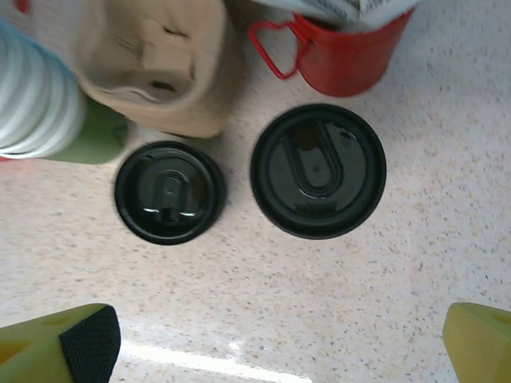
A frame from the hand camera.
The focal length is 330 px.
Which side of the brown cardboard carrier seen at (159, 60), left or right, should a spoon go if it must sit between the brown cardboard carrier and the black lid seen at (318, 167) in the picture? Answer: Right
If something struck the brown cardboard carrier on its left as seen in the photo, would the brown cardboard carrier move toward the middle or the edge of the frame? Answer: The middle
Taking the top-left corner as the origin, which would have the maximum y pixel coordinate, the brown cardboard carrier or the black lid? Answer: The black lid
